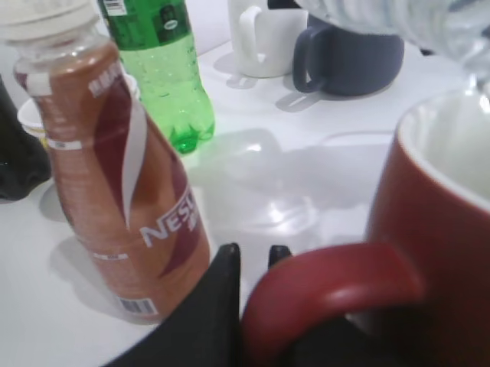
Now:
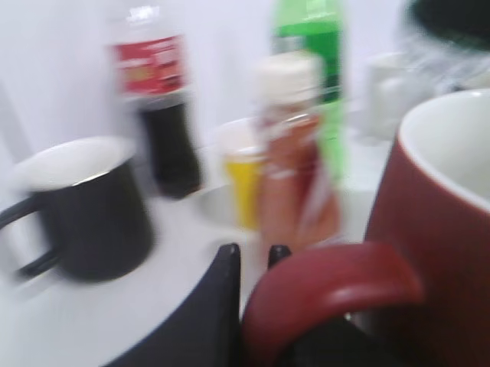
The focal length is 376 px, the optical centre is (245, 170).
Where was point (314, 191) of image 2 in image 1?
[132, 161]
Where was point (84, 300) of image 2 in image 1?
out of view
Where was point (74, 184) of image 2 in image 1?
out of view
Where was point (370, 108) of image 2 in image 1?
[237, 46]
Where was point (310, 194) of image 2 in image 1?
[128, 166]
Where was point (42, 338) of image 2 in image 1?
out of view
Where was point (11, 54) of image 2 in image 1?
out of view
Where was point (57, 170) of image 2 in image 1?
out of view
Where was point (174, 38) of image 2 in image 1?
out of view
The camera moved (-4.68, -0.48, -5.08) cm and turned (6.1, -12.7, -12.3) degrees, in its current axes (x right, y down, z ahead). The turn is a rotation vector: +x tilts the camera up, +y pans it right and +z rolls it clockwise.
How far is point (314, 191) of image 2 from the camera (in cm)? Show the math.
Match in image 1: (132, 161)
Lens distortion: small
Without the rotation = (132, 161) rotated by (-6.1, 12.7, 12.3) degrees = (218, 186)
Shift in x = 218 − 314 = -96 px
Pixels from centre = 218 − 245 = -27 px
Depth = (focal length × move right − pixels from centre × move ahead) / shift = (376 × (-4.68) − (-27) × (-5.08)) / (-96) = (-1759.68 − 137.16) / (-96) = -1896.84 / (-96) = 19.8 cm
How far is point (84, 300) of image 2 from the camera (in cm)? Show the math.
Match in image 1: out of view, so can't triangulate
Estimated depth ≈ 27.3 cm
